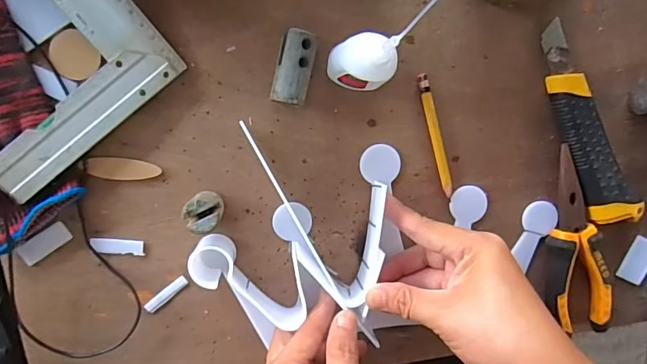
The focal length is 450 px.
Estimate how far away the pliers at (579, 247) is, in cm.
37.3
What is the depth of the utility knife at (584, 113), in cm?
35.7
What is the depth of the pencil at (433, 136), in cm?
35.3
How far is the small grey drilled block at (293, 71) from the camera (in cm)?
32.5
